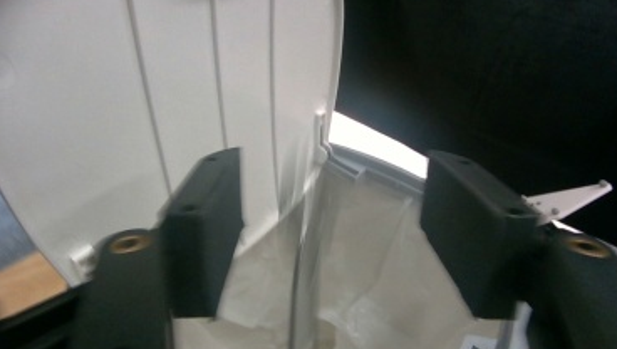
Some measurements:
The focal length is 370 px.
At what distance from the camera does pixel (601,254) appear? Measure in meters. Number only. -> 0.070
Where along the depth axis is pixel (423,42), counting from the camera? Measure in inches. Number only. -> 52.3
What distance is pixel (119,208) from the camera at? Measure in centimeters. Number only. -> 13.1
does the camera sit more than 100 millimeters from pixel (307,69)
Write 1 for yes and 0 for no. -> 1
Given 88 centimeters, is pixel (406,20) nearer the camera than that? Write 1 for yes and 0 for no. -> 0
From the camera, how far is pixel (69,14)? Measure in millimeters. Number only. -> 95
